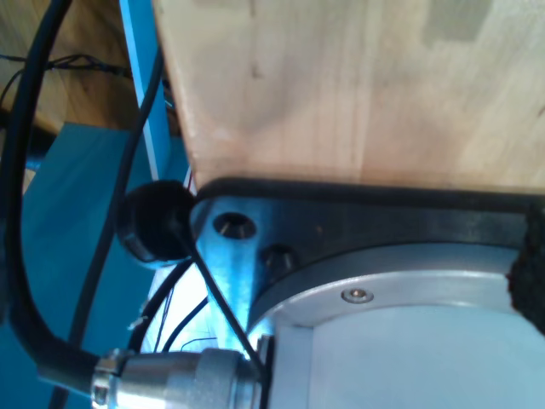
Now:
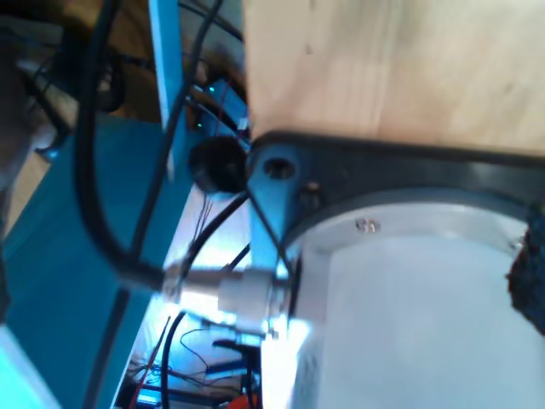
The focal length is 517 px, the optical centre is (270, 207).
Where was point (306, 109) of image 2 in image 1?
[262, 150]
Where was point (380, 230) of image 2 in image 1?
[373, 300]
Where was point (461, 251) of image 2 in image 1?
[482, 324]
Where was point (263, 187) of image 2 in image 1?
[216, 248]
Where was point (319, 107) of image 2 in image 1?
[280, 147]
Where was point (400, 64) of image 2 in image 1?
[387, 86]
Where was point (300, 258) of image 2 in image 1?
[272, 336]
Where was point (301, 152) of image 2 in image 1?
[261, 205]
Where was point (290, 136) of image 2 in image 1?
[246, 185]
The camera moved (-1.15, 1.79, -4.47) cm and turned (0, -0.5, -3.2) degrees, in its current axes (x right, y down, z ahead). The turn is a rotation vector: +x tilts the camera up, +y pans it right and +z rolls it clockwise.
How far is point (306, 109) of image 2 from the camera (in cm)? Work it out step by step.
In image 1: (262, 150)
Lens distortion: small
With the camera's turn undone = (262, 150) rotated by (0, 0.5, 3.2) degrees = (270, 150)
Parallax in y = 150 - 109 = 41 px
Pixels from centre = 150 - 207 = -57 px
Depth = (focal length * move down - pixels from centre * move ahead) / parallax = (517 * 1.79 - (-57) * (-4.47)) / 41 = (925.43 - 254.79) / 41 = 670.64 / 41 = 16.4 cm
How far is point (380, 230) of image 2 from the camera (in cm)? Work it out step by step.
In image 1: (373, 300)
Lens distortion: small
With the camera's turn undone = (373, 300) rotated by (0, 0.5, 3.2) degrees = (372, 306)
Parallax in y = 306 - 230 = 76 px
Pixels from centre = 306 - 207 = 99 px
Depth = (focal length * move down - pixels from centre * move ahead) / parallax = (517 * 1.79 - 99 * (-4.47)) / 76 = (925.43 - (-442.53)) / 76 = 1367.96 / 76 = 18.0 cm
